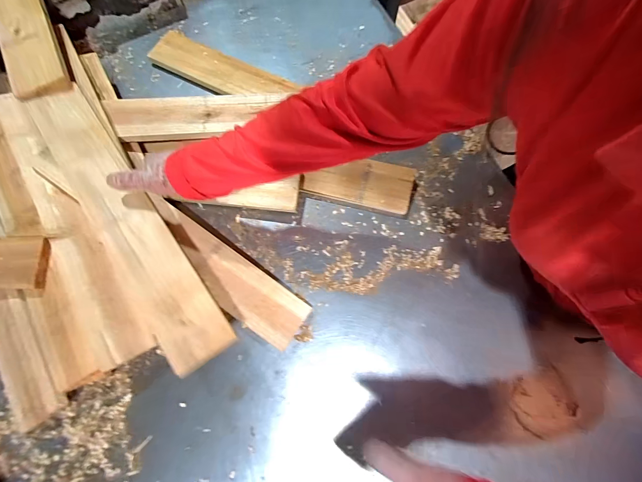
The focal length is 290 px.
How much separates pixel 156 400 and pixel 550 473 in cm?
57.6

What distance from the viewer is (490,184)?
51.9 centimetres

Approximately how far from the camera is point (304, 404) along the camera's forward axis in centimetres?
43.6

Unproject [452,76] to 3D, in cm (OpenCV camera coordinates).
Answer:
(8.9, -11.2, 19.8)

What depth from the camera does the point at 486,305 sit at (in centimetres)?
47.5

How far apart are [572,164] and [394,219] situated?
32.4 cm

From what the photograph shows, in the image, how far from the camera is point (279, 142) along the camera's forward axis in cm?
32.2

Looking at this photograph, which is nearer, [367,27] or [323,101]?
[323,101]

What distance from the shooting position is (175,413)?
43.2cm

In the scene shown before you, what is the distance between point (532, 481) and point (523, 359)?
0.159 metres

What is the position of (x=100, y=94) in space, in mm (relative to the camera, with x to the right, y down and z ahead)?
(-386, -256, 511)

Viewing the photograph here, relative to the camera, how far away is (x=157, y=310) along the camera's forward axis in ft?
1.221

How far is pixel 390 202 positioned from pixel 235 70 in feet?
1.326

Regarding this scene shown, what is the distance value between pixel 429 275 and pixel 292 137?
0.317 m

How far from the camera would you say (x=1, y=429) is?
426 mm

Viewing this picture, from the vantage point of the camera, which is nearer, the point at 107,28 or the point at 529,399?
the point at 529,399

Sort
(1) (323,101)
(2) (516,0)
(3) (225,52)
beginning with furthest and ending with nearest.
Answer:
(3) (225,52) → (1) (323,101) → (2) (516,0)

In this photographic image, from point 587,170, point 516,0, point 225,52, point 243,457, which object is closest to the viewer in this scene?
point 516,0

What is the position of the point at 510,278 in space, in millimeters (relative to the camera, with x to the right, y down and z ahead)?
(314, 62, 483)

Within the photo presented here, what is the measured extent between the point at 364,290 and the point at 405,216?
0.149 metres

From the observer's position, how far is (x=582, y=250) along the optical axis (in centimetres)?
20.8

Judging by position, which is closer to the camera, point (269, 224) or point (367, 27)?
point (269, 224)

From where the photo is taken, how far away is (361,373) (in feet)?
1.482
